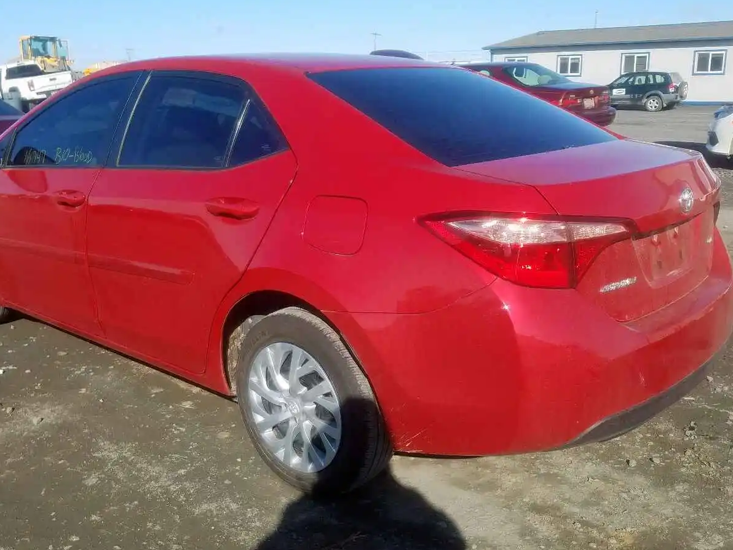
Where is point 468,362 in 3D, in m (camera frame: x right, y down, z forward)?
(0.31, 0.27, 2.46)

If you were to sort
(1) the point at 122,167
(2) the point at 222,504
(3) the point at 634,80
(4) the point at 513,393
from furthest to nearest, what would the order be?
1. (3) the point at 634,80
2. (1) the point at 122,167
3. (2) the point at 222,504
4. (4) the point at 513,393

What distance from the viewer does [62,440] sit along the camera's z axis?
3484 millimetres

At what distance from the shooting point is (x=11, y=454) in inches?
133

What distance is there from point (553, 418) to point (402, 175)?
0.90m

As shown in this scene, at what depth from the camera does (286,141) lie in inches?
116

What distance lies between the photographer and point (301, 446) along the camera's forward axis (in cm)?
299

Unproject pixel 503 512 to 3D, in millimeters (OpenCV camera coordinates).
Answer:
(494, 856, 2890)

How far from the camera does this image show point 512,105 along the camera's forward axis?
3.42 metres

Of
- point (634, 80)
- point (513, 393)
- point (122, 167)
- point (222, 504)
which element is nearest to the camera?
point (513, 393)

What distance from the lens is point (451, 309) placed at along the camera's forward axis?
2.44 m

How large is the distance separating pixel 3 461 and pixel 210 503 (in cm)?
101

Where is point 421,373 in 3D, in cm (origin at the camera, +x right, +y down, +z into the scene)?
(18, 31, 255)

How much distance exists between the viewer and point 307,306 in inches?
111

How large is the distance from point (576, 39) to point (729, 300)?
4149cm

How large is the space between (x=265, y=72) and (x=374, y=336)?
1.27 m

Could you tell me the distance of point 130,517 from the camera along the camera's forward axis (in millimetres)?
2884

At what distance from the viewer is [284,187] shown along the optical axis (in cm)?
285

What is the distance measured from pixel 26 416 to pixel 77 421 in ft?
0.90

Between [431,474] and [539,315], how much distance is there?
3.49 feet

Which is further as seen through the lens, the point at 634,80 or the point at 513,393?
the point at 634,80

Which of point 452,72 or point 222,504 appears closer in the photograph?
point 222,504

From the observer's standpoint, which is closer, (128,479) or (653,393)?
(653,393)
